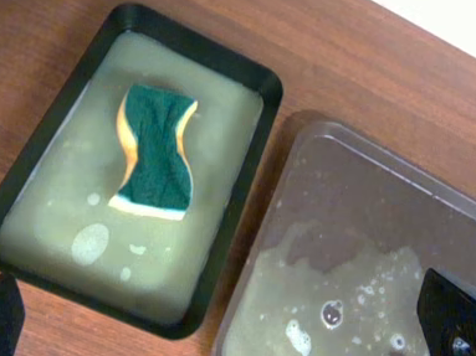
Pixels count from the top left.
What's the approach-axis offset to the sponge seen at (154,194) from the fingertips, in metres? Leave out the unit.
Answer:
0.225
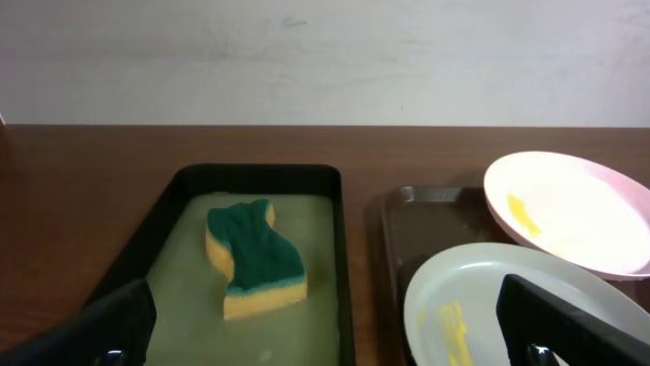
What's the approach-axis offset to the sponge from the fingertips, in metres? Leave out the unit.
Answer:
0.168
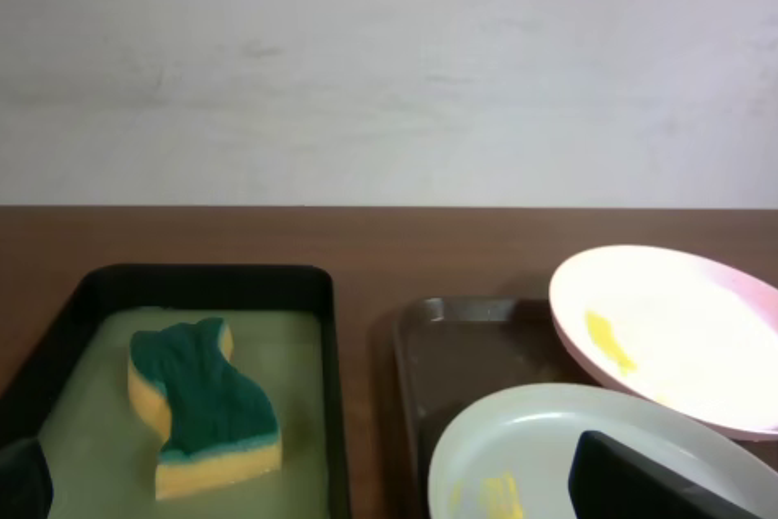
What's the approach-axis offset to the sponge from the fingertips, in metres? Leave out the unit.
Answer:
0.165
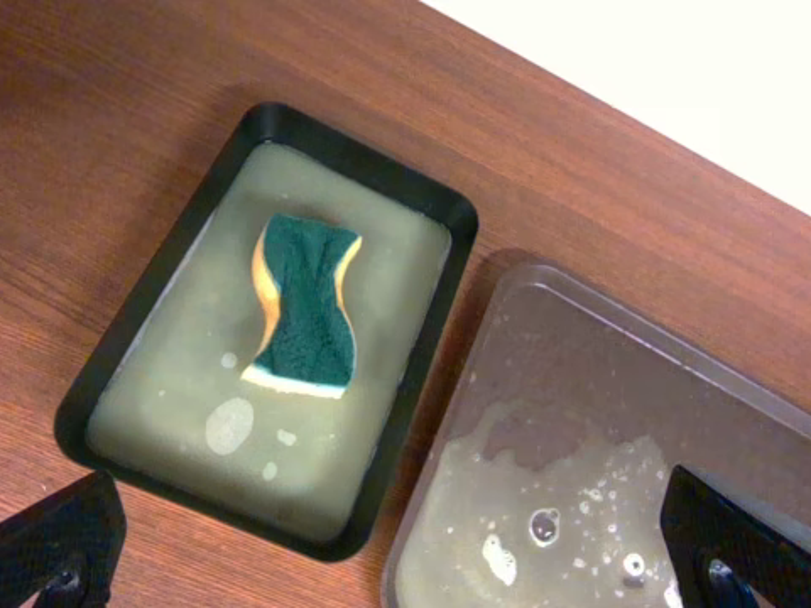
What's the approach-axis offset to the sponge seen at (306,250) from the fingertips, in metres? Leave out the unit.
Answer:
0.278
